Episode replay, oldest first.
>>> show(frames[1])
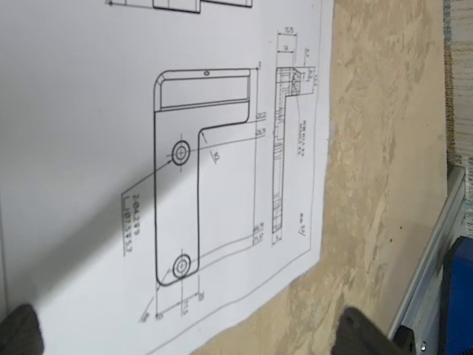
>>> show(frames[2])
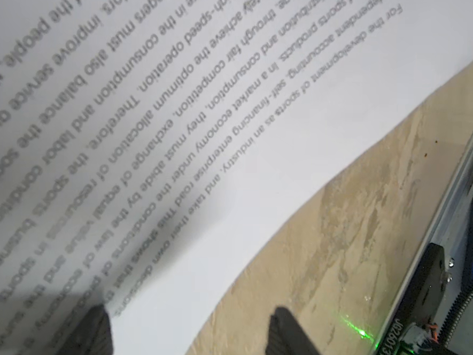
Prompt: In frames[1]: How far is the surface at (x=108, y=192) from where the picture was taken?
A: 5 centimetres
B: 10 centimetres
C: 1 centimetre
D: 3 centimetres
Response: B

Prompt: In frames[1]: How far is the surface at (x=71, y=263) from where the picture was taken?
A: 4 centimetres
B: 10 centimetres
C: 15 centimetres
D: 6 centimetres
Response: B

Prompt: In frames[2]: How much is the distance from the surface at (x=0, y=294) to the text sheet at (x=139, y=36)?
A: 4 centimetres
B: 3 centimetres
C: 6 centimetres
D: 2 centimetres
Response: C

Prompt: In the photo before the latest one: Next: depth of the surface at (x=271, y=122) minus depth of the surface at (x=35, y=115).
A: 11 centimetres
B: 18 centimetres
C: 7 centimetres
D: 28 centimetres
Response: C

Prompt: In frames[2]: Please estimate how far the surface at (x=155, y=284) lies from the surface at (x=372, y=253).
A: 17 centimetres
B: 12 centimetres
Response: A

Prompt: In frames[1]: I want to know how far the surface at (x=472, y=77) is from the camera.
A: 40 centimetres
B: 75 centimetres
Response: A

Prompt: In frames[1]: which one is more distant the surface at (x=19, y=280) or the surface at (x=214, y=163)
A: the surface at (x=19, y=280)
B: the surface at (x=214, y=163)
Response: B

